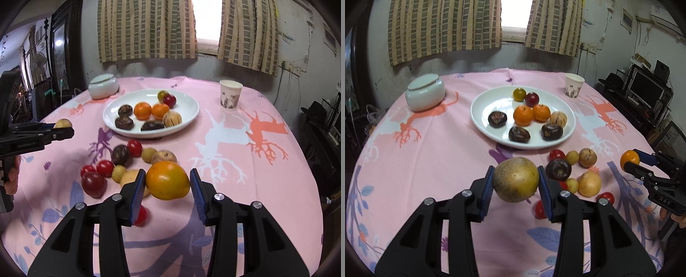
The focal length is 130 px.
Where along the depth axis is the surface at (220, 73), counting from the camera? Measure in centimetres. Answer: 87.4 centimetres
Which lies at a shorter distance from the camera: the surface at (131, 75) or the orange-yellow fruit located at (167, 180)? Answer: the orange-yellow fruit located at (167, 180)
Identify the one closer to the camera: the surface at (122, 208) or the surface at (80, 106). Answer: the surface at (122, 208)
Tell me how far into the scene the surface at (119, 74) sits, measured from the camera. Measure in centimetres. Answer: 112.4 centimetres
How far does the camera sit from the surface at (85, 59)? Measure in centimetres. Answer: 108.8 centimetres
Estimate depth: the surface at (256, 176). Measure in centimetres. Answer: 18.4 centimetres
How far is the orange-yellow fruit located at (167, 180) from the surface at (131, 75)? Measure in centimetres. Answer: 123.4 centimetres
